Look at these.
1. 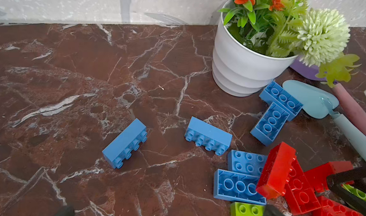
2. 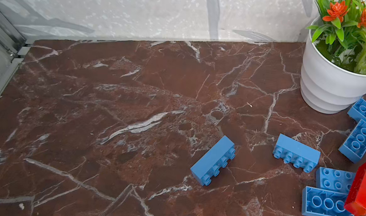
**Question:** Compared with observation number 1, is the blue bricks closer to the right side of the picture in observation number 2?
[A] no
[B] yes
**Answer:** B

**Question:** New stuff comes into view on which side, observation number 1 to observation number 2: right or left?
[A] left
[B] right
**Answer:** A

